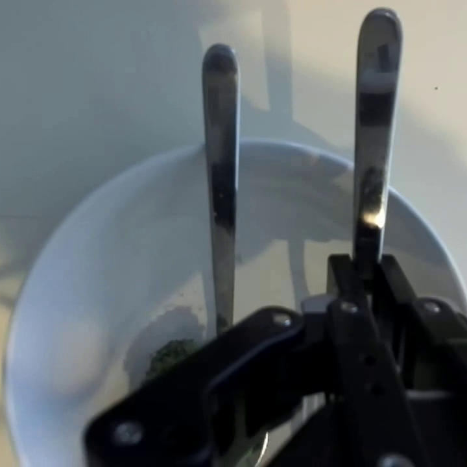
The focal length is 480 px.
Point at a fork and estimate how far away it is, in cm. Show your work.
Pixel: (375, 136)
Edges: (355, 141), (392, 145)
Apparent size = sqrt((392 - 355)^2 + (145 - 141)^2) = 37 px
True size: about 1.2 cm
Distance = focal length * true size / apparent size = 480 * 1.2 / 37 = 15.6 cm
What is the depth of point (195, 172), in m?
0.194
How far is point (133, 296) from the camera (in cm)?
21.6
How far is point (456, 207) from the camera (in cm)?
24.4
